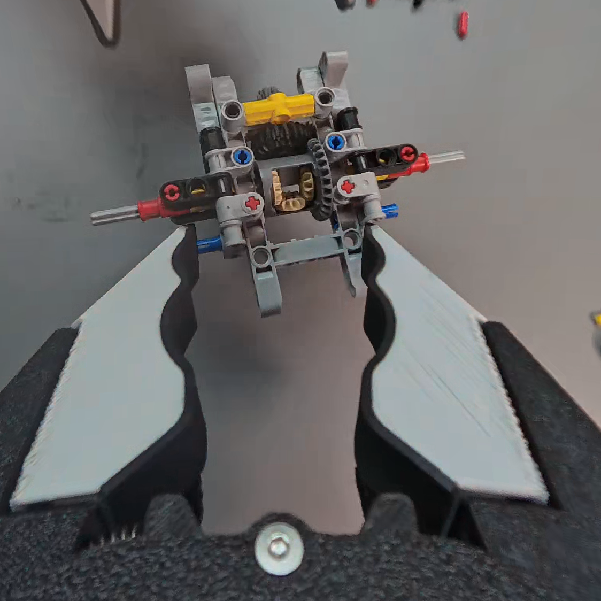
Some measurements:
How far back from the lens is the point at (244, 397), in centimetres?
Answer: 17.1 cm
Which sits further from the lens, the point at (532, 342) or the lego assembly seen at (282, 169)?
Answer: the point at (532, 342)
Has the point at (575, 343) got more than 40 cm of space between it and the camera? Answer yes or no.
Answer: no
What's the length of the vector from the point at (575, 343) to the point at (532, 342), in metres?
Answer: 0.025 m
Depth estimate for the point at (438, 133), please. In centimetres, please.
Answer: 22.3 cm
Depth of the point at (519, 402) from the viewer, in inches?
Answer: 3.1 in
